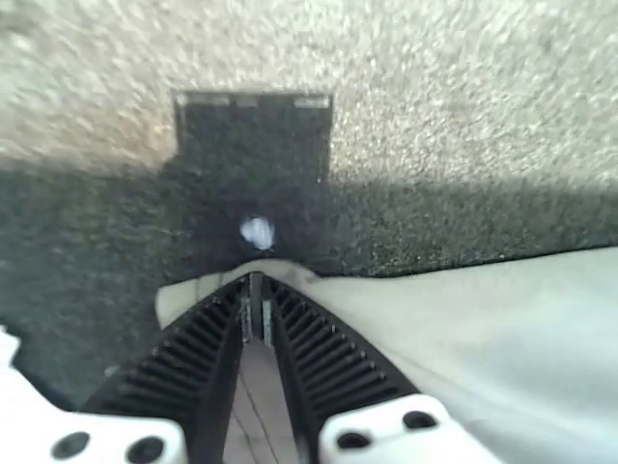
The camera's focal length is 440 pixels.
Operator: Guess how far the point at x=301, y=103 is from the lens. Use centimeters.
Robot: 10.9cm
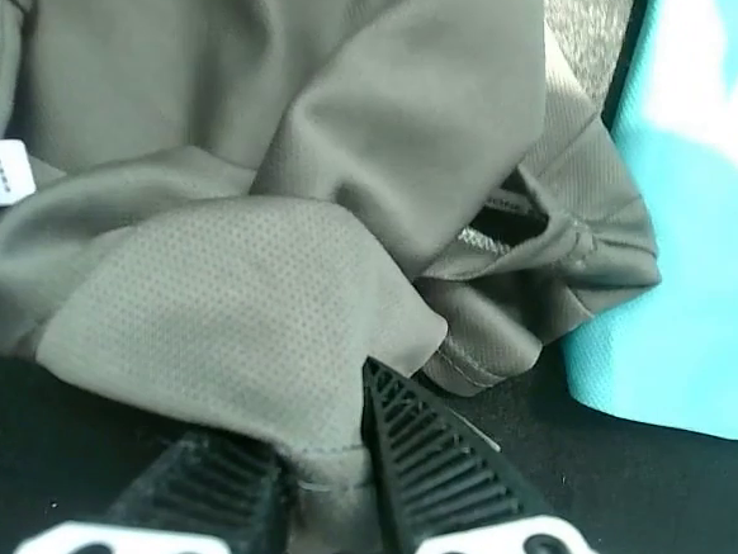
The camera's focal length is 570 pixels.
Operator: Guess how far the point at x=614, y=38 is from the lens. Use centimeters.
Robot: 19.3cm
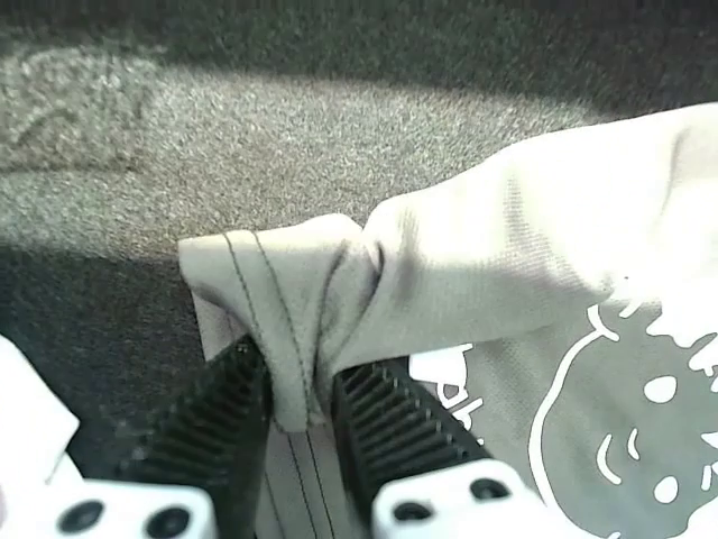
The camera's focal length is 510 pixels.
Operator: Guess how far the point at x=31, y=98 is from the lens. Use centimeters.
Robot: 14.0cm
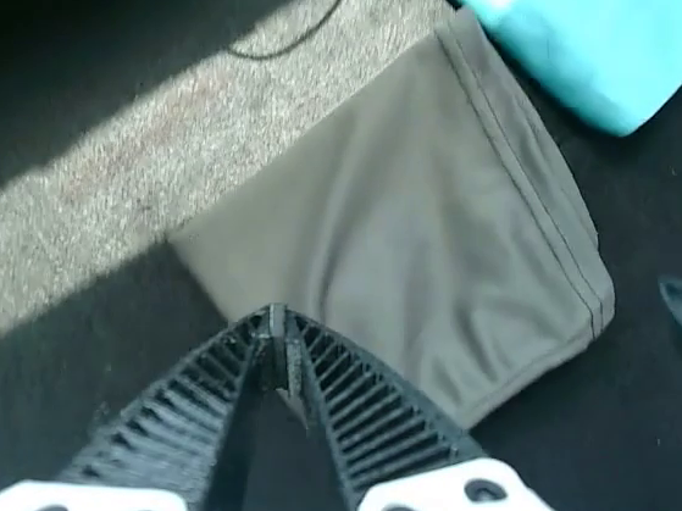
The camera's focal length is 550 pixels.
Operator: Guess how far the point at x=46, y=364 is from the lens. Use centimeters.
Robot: 27.1cm
